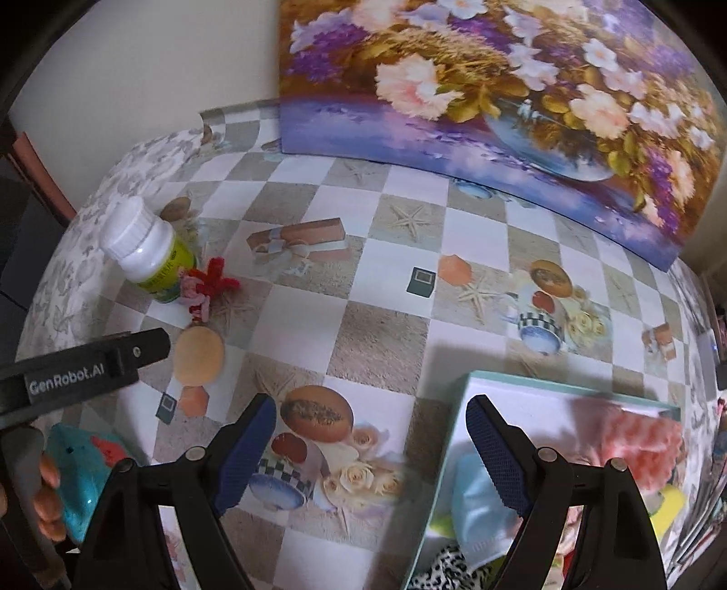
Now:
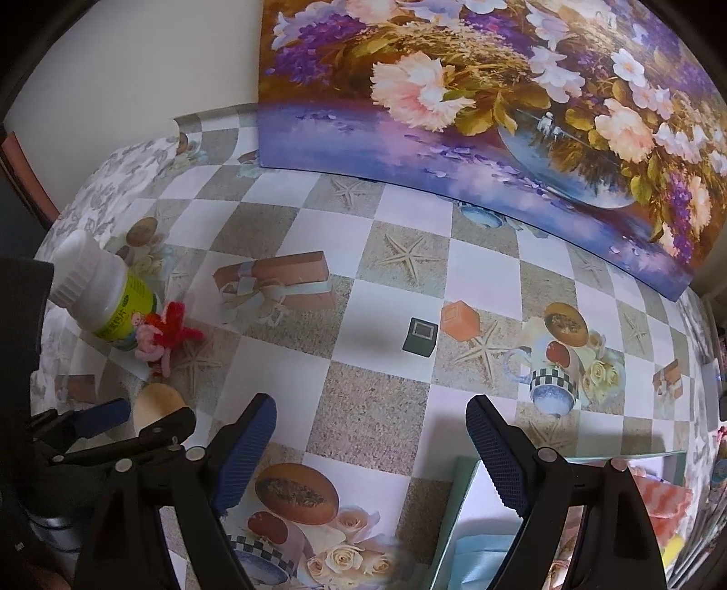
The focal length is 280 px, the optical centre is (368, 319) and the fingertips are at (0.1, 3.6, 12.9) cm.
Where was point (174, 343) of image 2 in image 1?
[213, 291]
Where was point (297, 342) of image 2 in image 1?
[320, 287]
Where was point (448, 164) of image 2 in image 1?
[444, 147]
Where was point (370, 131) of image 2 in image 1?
[377, 121]
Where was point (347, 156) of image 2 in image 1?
[359, 142]
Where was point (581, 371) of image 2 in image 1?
[566, 318]
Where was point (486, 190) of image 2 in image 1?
[477, 168]
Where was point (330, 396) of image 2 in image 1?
[347, 328]
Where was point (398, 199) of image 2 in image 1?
[402, 176]
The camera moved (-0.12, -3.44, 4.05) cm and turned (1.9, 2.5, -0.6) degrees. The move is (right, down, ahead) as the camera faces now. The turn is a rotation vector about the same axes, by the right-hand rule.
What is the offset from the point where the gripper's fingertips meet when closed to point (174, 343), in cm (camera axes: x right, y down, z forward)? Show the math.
Match in image 1: (213, 291)
Lens distortion: too large to triangulate
Depth ≈ 15.8 cm
Right of the camera ≈ -13.3 cm
Down from the camera ≈ 1.6 cm
Offset = (right, down, depth) − fingertips = (-13.3, 1.6, 15.8) − (0.1, 3.6, 12.9) = (-13.4, -2.0, 2.9) cm
Is that point where the fingertips would close? no
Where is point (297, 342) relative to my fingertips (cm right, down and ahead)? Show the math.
Match in image 1: (320, 287)
Lens distortion: small
With the camera's turn undone = (320, 287) rotated by (-1.9, -2.5, 0.6) degrees = (308, 296)
Shift in y = 296 − 342 = -46 px
Pixels from centre = 296 − 319 = -23 px
Depth = (focal length × move down − pixels from centre × move ahead) ÷ shift = (280 × (-3.44) − (-23) × 4.05) ÷ (-46) = (-963.2 − (-93.15)) ÷ (-46) = -870.05 ÷ (-46) = 18.9 cm
Right of the camera = (x − centre x) × depth ÷ focal length = (297 − 368) × 18.9 ÷ 280 = -4.8 cm
Down from the camera = (y − centre y) × depth ÷ focal length = (342 − 319) × 18.9 ÷ 280 = 1.6 cm
Offset = (right, down, depth) − fingertips = (-4.8, 1.6, 18.9) − (0.1, 3.6, 12.9) = (-4.9, -2.0, 6.0) cm
Is that point where the fingertips would close? no
